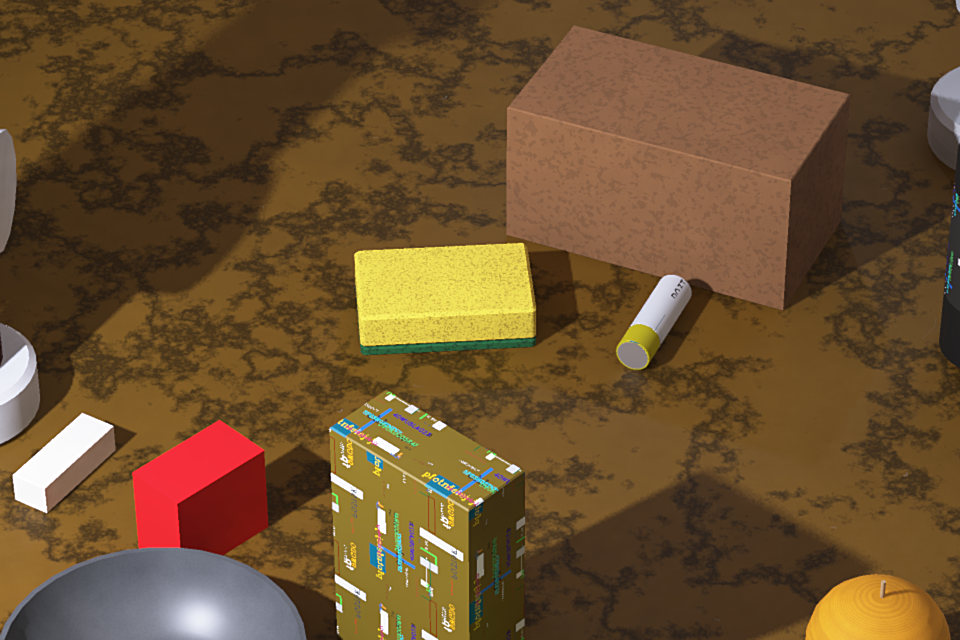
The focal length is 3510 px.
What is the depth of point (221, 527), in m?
1.922
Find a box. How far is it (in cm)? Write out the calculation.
Position in the image: (676, 165)
Opposite edges: (507, 125), (841, 208)
Apparent size = √((841 − 507)² + (208 − 125)²) = 344 px
True size ≈ 21.5 cm
Depth = focal length × true size / apparent size = 3510 × 21.5 / 344 = 219.4 cm
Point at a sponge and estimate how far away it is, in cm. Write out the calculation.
Position in the image: (445, 299)
Opposite edges: (357, 303), (533, 294)
Apparent size = √((533 − 357)² + (303 − 294)²) = 176 px
True size ≈ 10.4 cm
Depth = focal length × true size / apparent size = 3510 × 10.4 / 176 = 207.4 cm
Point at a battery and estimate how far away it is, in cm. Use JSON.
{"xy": [653, 322], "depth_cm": 206.6}
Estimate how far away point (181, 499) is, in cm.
188.7
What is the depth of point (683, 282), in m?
2.098
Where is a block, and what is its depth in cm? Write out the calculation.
Position in the image: (64, 462)
Opposite edges: (22, 501), (106, 423)
Apparent size = √((106 − 22)² + (501 − 423)²) = 115 px
True size ≈ 6.8 cm
Depth = focal length × true size / apparent size = 3510 × 6.8 / 115 = 207.5 cm
